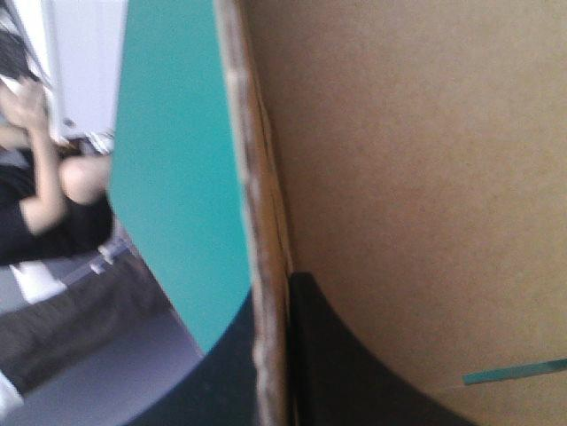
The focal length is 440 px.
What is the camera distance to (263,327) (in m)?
0.088

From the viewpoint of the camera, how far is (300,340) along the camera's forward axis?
0.087 meters

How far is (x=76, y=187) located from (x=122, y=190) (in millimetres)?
834

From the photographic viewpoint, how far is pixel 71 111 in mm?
1228

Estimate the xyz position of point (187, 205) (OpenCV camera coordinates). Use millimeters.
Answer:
(-93, 14, 441)

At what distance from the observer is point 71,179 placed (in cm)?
127.5

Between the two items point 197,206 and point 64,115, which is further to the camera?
point 64,115

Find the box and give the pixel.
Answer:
(425, 177)

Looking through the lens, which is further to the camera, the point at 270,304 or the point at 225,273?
the point at 225,273

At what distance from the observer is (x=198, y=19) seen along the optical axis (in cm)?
34.5

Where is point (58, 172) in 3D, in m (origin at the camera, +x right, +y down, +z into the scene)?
(-0.642, -0.054, 1.278)

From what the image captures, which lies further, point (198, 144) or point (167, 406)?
point (198, 144)

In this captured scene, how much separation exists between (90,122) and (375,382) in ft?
4.356

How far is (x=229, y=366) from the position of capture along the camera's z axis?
7.5 cm

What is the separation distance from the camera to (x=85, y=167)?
4.265 feet

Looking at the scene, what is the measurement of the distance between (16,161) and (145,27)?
3.878ft

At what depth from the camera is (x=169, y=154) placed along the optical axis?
0.438 m

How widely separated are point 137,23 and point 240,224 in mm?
210
